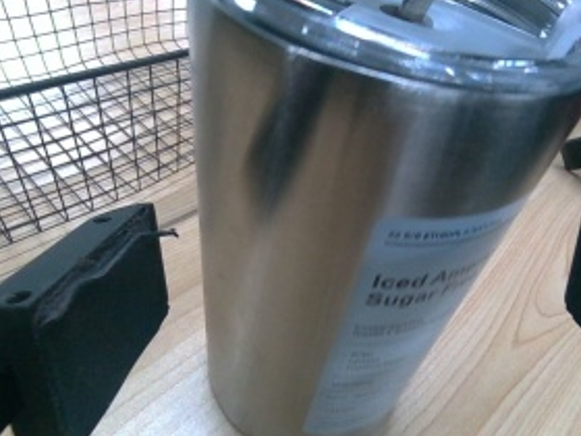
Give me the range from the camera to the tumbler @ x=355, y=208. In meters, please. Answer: 0.083 m
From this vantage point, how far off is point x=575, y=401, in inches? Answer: 7.9 in
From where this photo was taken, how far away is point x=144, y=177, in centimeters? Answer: 28.9 cm
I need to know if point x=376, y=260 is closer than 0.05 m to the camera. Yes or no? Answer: no
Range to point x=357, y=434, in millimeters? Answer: 168 mm
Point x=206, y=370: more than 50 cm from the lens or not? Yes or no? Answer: no
